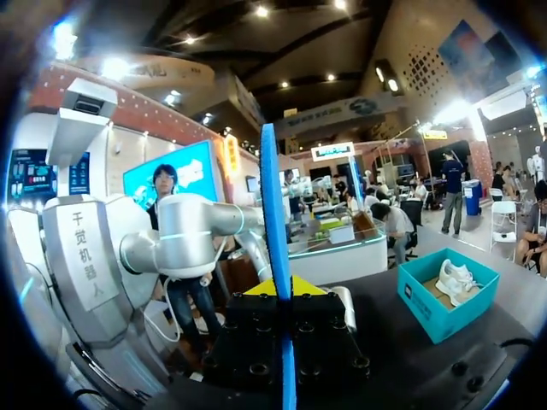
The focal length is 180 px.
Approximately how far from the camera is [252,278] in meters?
1.945

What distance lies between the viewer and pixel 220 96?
376.2cm

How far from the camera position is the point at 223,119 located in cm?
445.0

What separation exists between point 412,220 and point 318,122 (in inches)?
209.44

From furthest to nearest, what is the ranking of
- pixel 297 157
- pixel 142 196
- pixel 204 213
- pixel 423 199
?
pixel 297 157 > pixel 423 199 > pixel 142 196 > pixel 204 213

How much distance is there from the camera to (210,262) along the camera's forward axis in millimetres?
365

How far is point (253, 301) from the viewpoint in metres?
0.083

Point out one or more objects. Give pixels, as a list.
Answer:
- insole (271,247)

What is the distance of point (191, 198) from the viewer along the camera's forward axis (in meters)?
0.346

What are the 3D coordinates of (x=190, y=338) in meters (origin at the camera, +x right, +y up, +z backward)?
(-0.783, -1.052, -1.033)

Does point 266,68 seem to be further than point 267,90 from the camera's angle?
No

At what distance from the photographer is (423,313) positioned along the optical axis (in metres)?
0.386

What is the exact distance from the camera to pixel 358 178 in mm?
2753

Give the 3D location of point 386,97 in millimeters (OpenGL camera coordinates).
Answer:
(3627, 4046, -4796)

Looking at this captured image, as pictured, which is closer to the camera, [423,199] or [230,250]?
[230,250]

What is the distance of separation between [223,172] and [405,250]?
4.606 metres

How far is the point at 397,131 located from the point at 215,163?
21.351 feet

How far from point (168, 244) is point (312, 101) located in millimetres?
7327
